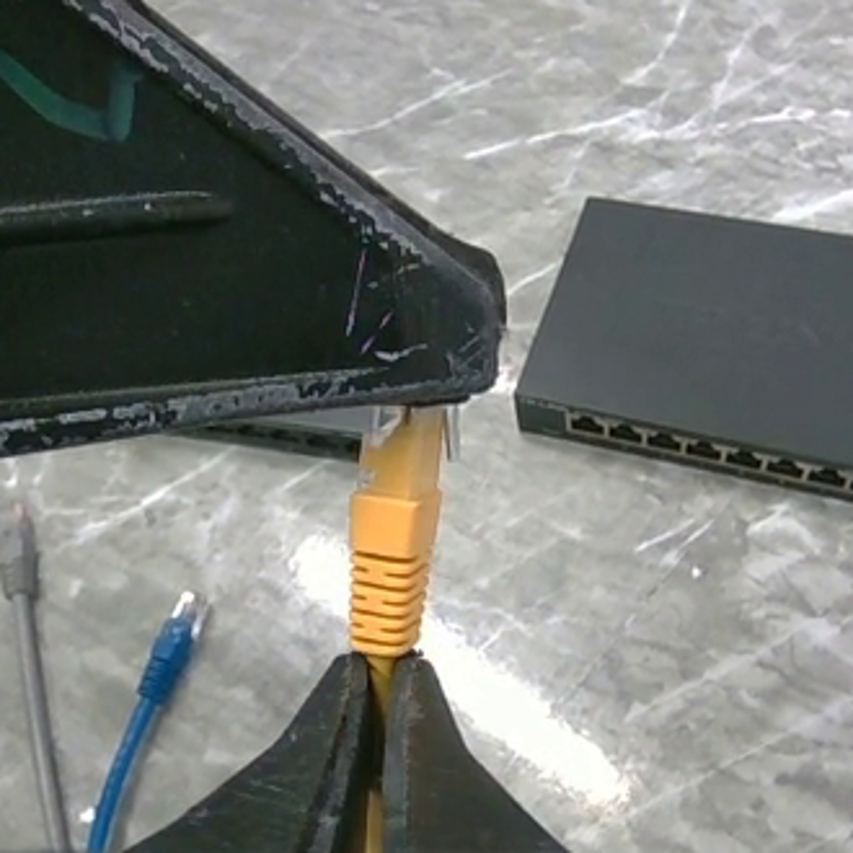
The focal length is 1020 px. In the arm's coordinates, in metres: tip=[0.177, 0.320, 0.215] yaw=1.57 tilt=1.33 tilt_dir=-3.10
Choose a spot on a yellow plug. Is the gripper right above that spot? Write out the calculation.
Yellow plug: at (396, 518)
Going straight down, the gripper lands at: (381, 684)
Gap right in the picture ~ 0.008 m
Gap up in the picture ~ 0.013 m
Picture right, in the arm's axes = (cos(yaw), sin(yaw)) = (cos(1.57), sin(1.57)) = (0.001, 1.000)
Picture up, in the arm's axes = (-sin(yaw), cos(yaw)) = (-1.000, 0.001)
Move = gap right * picture right + gap up * picture up = 0.008 * (0.001, 1.000) + 0.013 * (-1.000, 0.001) = (-0.013, 0.008) m
Goal = tip + move = (0.177, 0.320) + (-0.013, 0.008) = (0.164, 0.328) m
Length of the move = sqrt((-0.013)**2 + 0.008**2) = 0.015 m
Lined up (within 0.02 m)? 0.015 < 0.02, so yes
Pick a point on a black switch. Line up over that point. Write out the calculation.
Black switch: at (761, 355)
Going straight down, the gripper lands at: (381, 684)
Gap right in the picture ~ 0.095 m
Gap up in the picture ~ 0.180 m
Picture right, in the arm's axes = (cos(yaw), sin(yaw)) = (cos(1.57), sin(1.57)) = (0.001, 1.000)
Picture up, in the arm's axes = (-sin(yaw), cos(yaw)) = (-1.000, 0.001)
Move = gap right * picture right + gap up * picture up = 0.095 * (0.001, 1.000) + 0.180 * (-1.000, 0.001) = (-0.180, 0.095) m
Goal = tip + move = (0.177, 0.320) + (-0.180, 0.095) = (-0.003, 0.415) m
Length of the move = sqrt((-0.180)**2 + 0.095**2) = 0.204 m
Lined up before moving (within 0.02 m)? 0.204 >= 0.02, so no
